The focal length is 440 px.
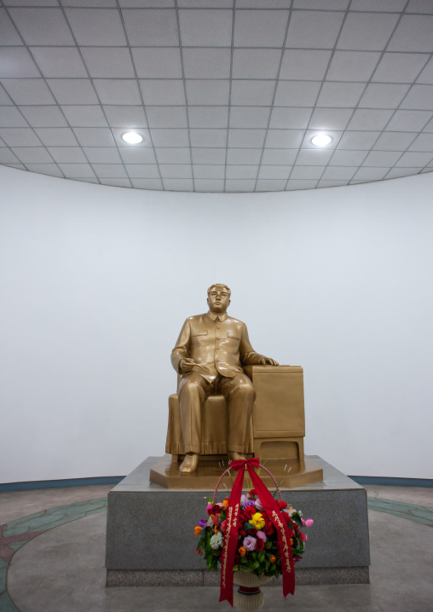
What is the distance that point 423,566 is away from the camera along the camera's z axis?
3061 mm

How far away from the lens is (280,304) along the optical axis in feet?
21.5

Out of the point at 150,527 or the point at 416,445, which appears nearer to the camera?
the point at 150,527

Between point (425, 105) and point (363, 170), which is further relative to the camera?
point (363, 170)

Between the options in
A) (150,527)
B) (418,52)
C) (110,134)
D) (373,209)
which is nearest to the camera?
(150,527)

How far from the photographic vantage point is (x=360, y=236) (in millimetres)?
6586

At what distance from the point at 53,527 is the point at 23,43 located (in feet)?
14.8

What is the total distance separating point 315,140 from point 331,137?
0.20 meters

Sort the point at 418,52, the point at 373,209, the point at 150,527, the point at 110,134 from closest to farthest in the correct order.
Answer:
the point at 150,527 < the point at 418,52 < the point at 110,134 < the point at 373,209

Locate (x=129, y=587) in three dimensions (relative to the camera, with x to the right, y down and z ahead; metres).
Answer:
(-0.55, 1.79, 2.80)

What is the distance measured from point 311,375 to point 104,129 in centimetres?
428

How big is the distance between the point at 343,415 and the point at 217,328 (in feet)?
10.1

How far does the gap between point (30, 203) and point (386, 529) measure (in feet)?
19.3

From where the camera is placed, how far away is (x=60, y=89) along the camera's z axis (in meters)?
4.80

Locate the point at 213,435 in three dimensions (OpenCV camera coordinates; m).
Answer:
(-0.02, 1.02, 3.51)

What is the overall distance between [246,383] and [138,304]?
340 cm

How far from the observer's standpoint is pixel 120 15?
12.8 ft

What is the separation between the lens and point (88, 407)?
20.0 feet

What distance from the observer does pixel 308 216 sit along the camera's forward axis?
6789 millimetres

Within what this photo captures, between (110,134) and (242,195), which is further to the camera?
(242,195)

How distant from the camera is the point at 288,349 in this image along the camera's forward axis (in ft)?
21.0

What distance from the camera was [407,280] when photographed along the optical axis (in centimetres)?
630

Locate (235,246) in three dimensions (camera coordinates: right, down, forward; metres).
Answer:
(0.29, -0.91, 6.76)
